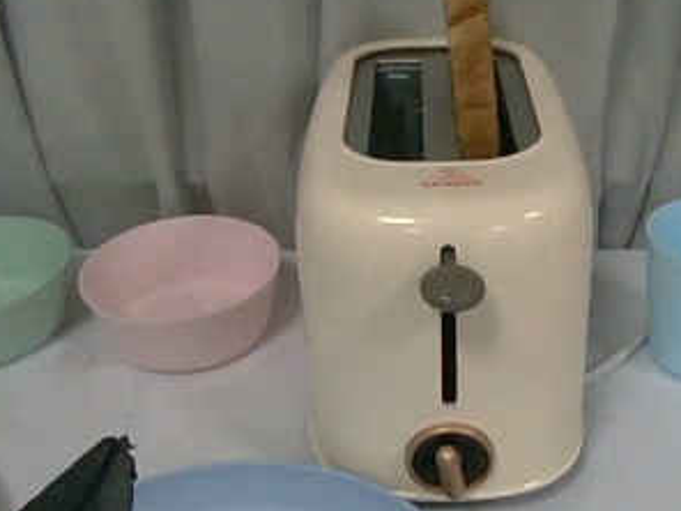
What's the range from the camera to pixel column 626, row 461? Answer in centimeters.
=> 45.5 cm
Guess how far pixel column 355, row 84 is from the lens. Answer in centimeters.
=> 47.5 cm
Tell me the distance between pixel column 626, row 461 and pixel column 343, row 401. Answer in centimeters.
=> 15.5 cm
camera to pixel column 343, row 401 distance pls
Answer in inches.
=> 16.1 in
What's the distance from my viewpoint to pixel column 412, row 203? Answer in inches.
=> 14.3 in
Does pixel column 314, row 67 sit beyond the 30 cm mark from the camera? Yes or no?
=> Yes
